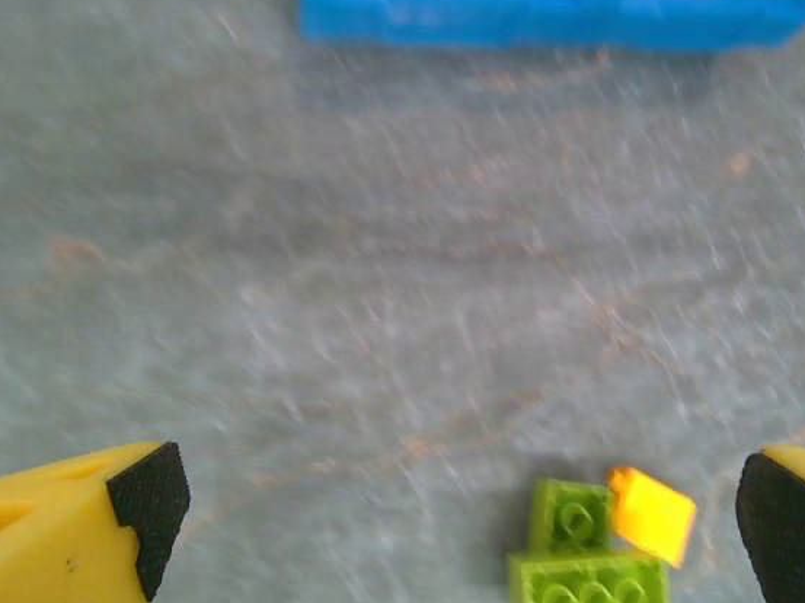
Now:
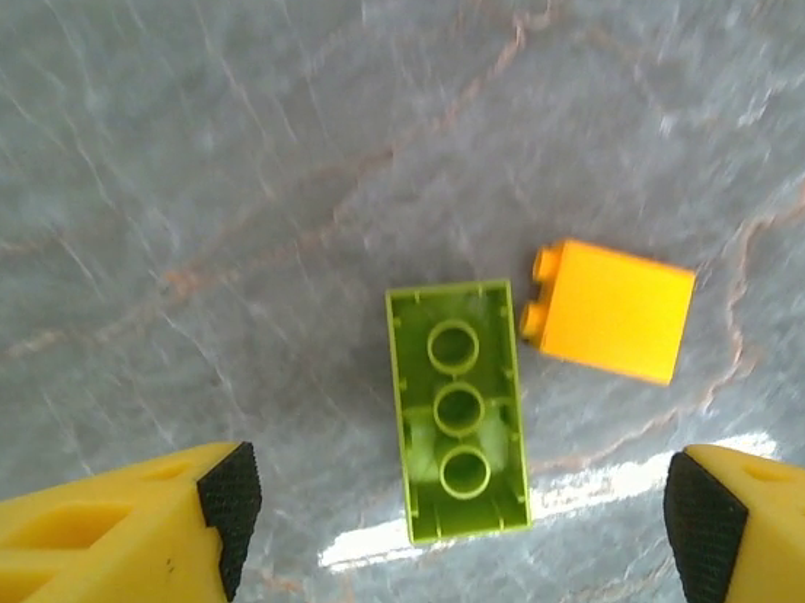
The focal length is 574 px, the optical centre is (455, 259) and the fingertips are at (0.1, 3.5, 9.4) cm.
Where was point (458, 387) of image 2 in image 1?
[575, 546]
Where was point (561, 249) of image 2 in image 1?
[625, 473]
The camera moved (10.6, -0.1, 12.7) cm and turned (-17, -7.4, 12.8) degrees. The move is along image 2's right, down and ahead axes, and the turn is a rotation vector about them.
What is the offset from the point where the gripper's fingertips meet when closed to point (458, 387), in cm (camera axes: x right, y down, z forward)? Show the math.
In image 1: (575, 546)
Lens distortion: small
With the camera's turn undone = (575, 546) rotated by (17, 7.4, -12.8) degrees = (681, 325)
Parallax in x = 681 - 458 = 223 px
Pixels from centre = 681 - 455 = 226 px
Depth = (focal length * move right - pixels from centre * move ahead) / parallax = (574 * 10.6 - 226 * 12.7) / 223 = (6084.4 - 2870.2) / 223 = 3214.2 / 223 = 14.4 cm
Right of the camera = (x - centre x) * depth / focal length = (458 - 455) * 14.4 / 574 = 0.1 cm
Down from the camera = (y - centre y) * depth / focal length = (387 - 259) * 14.4 / 574 = 3.2 cm
From the fingertips = (right, down, depth) - fingertips = (0.1, 3.2, 14.4) - (0.1, 3.5, 9.4) = (0.0, -0.3, 5.0) cm
Would closing now pinch that exact spot? no
